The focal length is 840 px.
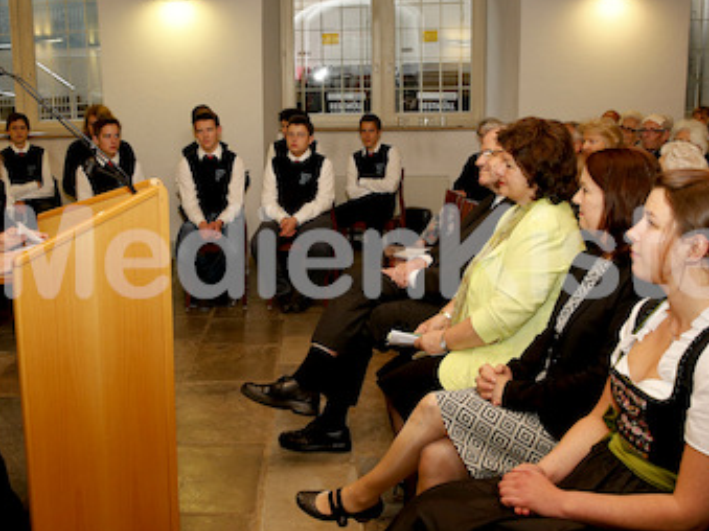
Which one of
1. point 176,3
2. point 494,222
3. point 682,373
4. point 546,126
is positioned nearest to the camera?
point 682,373

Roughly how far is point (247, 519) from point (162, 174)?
4.83 meters

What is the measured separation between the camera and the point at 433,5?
786 cm

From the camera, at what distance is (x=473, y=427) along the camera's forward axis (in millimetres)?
2068

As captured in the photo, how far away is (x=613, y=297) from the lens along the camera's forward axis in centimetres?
215

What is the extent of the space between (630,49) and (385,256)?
3811mm

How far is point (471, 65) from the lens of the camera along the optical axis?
794cm

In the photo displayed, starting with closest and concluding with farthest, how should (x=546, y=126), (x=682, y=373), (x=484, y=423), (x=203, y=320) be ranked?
(x=682, y=373) < (x=484, y=423) < (x=546, y=126) < (x=203, y=320)

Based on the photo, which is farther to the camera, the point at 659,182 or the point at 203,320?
the point at 203,320

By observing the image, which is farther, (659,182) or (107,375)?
(107,375)

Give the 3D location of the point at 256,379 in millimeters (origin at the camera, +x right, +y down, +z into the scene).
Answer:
(-480, 555, 4068)

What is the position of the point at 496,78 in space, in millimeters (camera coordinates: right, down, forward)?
(1282, -1699, 7700)

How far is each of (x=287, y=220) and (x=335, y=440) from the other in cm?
267

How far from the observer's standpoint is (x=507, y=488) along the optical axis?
165 cm

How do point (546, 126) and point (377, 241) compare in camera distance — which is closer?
point (546, 126)

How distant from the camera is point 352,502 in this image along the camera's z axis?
2.28 m

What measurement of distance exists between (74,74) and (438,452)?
674 cm

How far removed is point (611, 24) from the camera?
7.02 metres

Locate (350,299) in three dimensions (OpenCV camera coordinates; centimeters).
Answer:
(-2, 13, 323)

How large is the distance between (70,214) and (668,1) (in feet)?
20.0

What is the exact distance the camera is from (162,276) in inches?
90.4

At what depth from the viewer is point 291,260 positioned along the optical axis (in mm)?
5652

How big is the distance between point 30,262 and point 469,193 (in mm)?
4475
